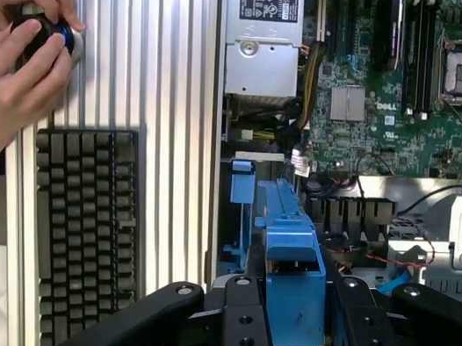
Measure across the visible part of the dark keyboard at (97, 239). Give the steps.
Physical size: about 12.1 cm
Edge pixels: (38, 240), (136, 239)
Apparent size = sqrt((136 - 38)^2 + (240 - 239)^2) = 98 px
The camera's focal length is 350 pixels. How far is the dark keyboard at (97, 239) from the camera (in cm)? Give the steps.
Distance = focal length * physical size / apparent size = 350 * 12.1 / 98 = 43.2 cm
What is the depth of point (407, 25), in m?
0.448
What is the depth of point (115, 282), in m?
0.448
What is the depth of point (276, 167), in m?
0.327
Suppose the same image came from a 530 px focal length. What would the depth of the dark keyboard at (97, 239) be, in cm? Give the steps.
Distance = focal length * physical size / apparent size = 530 * 12.1 / 98 = 65.4 cm
